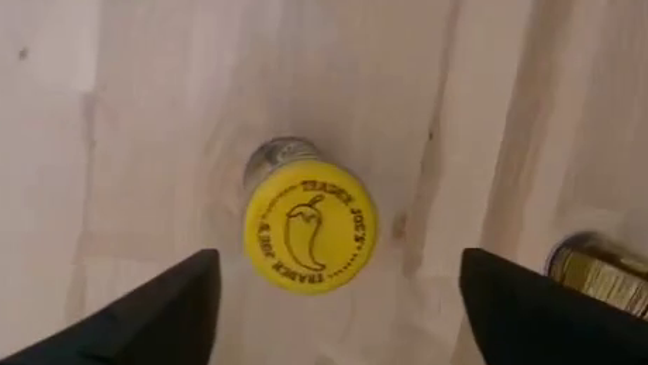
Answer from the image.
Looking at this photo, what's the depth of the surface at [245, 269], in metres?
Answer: 0.267m.
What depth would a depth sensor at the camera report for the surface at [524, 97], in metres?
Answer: 0.279m.
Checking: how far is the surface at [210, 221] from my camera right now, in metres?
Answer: 0.259m.
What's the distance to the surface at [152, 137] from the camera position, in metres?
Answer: 0.246m.
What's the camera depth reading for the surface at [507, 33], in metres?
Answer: 0.270m.
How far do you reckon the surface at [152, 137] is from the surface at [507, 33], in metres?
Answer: 0.209m.
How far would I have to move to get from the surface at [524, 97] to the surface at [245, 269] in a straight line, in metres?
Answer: 0.194m.
